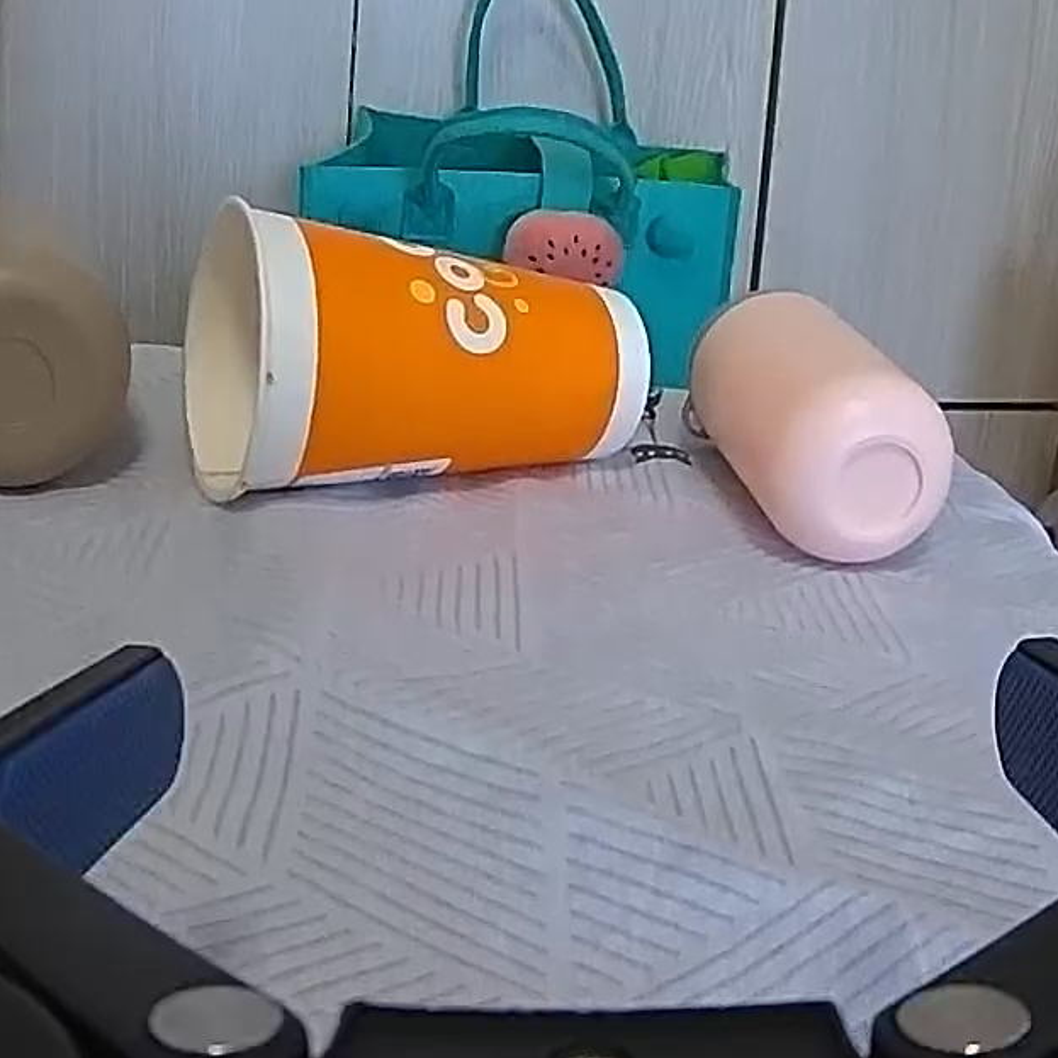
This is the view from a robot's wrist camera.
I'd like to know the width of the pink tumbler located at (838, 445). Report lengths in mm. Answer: About 56 mm
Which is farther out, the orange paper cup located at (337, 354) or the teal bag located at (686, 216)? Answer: The teal bag
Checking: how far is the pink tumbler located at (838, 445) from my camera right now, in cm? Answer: About 34.4 cm
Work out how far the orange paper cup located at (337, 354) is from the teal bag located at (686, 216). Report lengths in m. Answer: About 0.521 m
